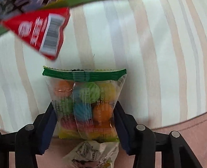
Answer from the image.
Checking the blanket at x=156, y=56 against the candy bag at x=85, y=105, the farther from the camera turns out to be the blanket.
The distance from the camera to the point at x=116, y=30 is 5 in.
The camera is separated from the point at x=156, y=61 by 5 in.
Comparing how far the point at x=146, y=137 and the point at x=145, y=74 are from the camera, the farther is the point at x=145, y=74.
